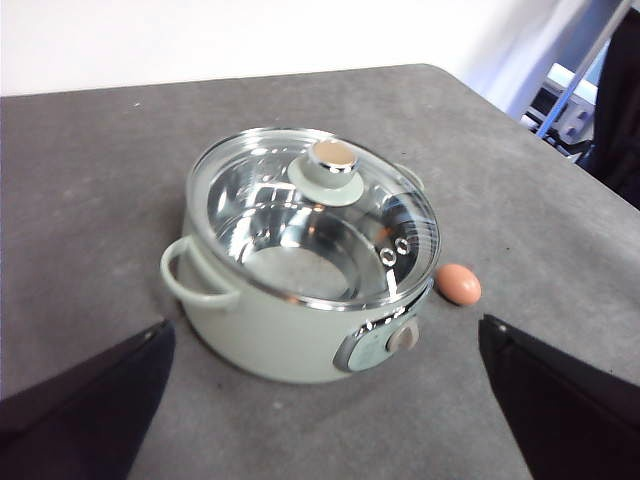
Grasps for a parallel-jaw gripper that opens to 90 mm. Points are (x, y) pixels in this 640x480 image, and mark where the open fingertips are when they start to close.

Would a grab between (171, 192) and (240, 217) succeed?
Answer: Yes

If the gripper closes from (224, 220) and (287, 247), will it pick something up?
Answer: No

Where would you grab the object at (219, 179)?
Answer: [[335, 173], [343, 148]]

